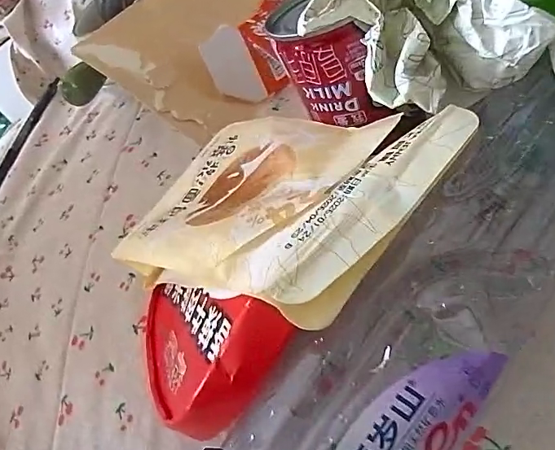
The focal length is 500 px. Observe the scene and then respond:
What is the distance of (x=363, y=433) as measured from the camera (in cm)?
11.6

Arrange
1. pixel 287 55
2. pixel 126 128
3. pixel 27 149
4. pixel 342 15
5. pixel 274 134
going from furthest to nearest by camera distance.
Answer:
pixel 27 149 > pixel 126 128 > pixel 274 134 > pixel 287 55 > pixel 342 15

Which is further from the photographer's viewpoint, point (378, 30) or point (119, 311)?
point (119, 311)

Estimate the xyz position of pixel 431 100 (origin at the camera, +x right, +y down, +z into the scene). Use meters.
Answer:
(0.050, -0.044, 0.163)

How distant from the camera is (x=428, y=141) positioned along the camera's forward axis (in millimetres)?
155

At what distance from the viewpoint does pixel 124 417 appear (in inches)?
8.76

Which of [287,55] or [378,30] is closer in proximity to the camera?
[378,30]

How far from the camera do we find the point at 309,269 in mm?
131

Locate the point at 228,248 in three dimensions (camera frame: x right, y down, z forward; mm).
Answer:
(-16, 7, 162)

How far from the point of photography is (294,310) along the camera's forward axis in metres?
0.13

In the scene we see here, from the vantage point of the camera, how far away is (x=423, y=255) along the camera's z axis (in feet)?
0.45

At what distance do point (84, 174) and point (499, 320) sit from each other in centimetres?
32.9

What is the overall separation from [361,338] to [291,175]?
0.264 ft

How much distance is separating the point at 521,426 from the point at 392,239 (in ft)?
0.26

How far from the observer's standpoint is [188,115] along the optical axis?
280mm

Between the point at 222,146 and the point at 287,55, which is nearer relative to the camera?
the point at 287,55

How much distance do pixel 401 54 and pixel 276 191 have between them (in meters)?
0.07

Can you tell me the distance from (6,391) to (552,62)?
33.0cm

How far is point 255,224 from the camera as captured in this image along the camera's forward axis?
0.550ft

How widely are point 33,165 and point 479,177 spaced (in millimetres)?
399

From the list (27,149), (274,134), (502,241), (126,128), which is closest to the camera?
(502,241)

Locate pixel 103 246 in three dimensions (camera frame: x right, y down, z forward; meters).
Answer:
(-0.110, 0.009, 0.304)

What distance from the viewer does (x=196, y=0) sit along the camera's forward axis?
1.030ft
